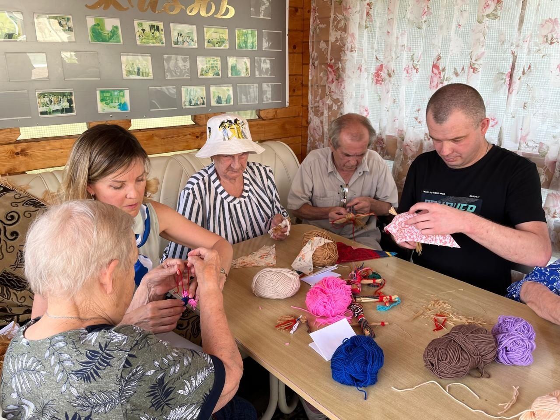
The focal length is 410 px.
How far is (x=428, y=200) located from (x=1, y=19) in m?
2.43

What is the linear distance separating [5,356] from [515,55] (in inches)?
110

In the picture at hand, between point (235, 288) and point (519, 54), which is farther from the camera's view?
point (519, 54)

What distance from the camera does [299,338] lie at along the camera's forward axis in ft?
4.41

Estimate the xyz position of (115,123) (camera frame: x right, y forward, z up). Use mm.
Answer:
(-1100, 2754, 580)

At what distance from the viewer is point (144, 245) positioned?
1852mm

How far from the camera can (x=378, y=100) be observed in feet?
10.4

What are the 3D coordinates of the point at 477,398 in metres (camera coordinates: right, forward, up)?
(0.51, 1.06, -0.49)

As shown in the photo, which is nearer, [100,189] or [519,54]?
[100,189]

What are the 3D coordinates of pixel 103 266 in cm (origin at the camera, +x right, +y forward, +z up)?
(-41, 97, -13)

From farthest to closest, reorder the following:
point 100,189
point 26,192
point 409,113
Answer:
point 409,113, point 26,192, point 100,189

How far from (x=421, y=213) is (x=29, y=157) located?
88.3 inches

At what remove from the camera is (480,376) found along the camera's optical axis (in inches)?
44.8

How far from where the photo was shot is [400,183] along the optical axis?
3184 millimetres

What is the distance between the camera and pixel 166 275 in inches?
58.1

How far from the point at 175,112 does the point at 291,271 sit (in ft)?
6.02

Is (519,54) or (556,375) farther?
(519,54)

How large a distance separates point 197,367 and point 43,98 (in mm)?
2124

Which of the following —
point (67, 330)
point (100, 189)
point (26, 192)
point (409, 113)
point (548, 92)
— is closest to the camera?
point (67, 330)

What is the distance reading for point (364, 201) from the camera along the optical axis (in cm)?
265

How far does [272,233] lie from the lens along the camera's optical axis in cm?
215

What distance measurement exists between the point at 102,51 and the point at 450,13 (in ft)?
7.27

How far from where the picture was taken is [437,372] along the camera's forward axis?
44.2 inches
